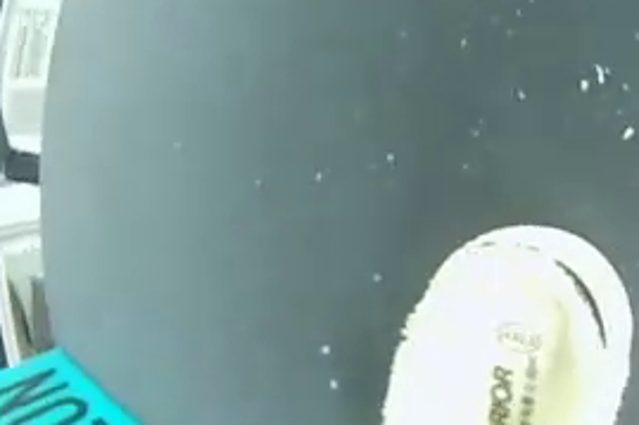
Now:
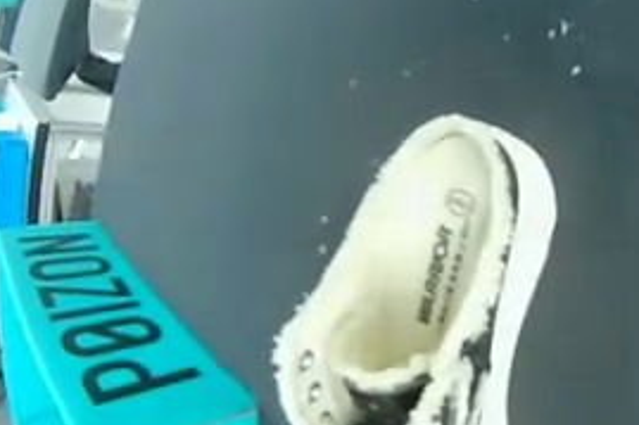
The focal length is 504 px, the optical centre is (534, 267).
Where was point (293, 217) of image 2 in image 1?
[285, 346]
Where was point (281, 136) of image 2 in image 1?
[244, 249]
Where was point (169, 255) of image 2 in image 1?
[149, 388]
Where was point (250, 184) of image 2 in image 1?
[221, 308]
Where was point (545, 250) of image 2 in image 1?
[626, 366]
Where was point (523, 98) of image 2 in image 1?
[561, 175]
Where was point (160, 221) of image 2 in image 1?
[128, 351]
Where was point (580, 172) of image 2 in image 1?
out of view
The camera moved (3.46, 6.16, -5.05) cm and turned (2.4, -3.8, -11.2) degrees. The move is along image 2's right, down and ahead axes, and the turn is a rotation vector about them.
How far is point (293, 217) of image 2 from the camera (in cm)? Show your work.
Same point in image 1: (285, 346)
Lens distortion: too large to triangulate
Estimated depth ≈ 30.7 cm
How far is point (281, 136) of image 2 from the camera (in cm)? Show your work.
Same point in image 1: (244, 249)
Lens distortion: too large to triangulate
Estimated depth ≈ 30.7 cm
